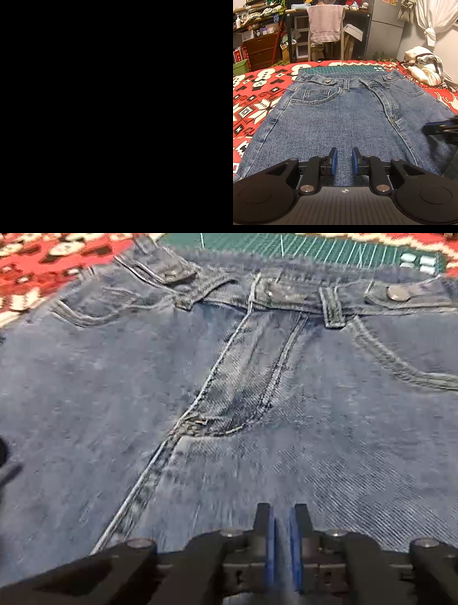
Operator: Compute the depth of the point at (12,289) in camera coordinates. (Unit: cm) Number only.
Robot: 40.4
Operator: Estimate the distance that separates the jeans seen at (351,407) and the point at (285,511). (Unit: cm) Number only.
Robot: 7.0
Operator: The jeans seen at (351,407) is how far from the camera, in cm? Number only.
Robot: 21.1
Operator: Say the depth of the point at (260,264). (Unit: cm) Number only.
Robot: 33.9
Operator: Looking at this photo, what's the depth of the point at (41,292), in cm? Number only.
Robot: 38.4
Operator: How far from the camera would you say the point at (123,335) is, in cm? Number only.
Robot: 28.0
